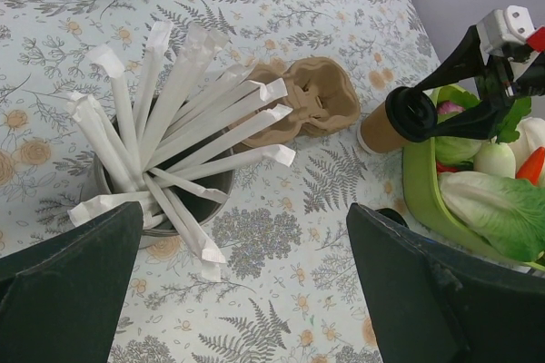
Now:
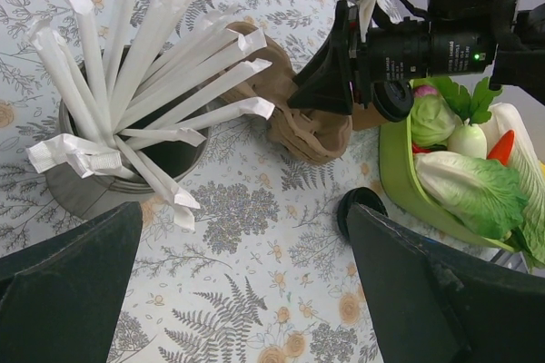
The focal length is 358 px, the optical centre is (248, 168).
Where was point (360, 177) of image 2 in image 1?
[383, 196]
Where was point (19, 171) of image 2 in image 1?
[56, 204]
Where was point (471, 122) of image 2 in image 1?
[499, 140]
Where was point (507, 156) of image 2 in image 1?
[537, 174]
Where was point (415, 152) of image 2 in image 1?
[440, 171]
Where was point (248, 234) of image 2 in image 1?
[271, 258]
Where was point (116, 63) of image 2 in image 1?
[145, 112]
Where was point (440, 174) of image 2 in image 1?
[466, 195]
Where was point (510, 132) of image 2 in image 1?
[541, 148]
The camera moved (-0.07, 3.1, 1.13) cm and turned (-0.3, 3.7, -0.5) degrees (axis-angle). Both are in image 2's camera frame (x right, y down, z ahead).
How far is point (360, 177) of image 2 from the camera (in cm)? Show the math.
Same point in image 1: (383, 196)
Lens distortion: small
With the camera's turn undone = (383, 196) rotated by (0.3, -3.7, 0.5) degrees = (357, 195)
Shift in y = 195 - 177 = 18 px
Pixels from centre = 195 - 168 = 27 px
Depth = (focal length * move down - pixels from centre * move ahead) / shift = (358 * 3.1 - 27 * 1.13) / 18 = (1109.8 - 30.51) / 18 = 1079.29 / 18 = 60.0 cm
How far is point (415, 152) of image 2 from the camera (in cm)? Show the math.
Same point in image 1: (440, 171)
Lens distortion: small
With the camera's turn undone = (440, 171) rotated by (0.3, -3.7, 0.5) degrees = (411, 171)
Shift in y = 171 - 152 = 19 px
Pixels from centre = 171 - 168 = 3 px
Depth = (focal length * move down - pixels from centre * move ahead) / shift = (358 * 3.1 - 3 * 1.13) / 19 = (1109.8 - 3.39) / 19 = 1106.41 / 19 = 58.2 cm
